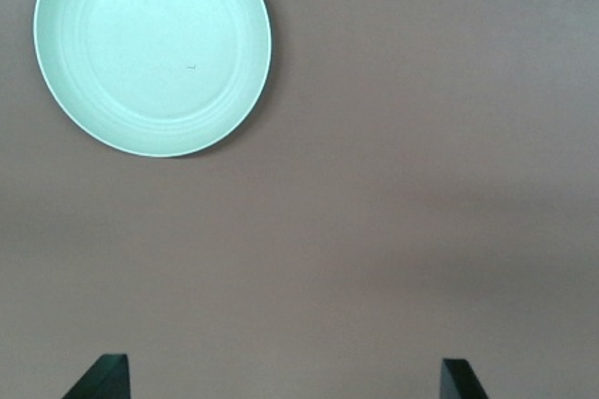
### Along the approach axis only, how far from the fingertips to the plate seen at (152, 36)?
0.385 m.

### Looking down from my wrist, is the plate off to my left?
Yes.

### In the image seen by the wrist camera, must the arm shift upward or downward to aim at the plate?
Up.

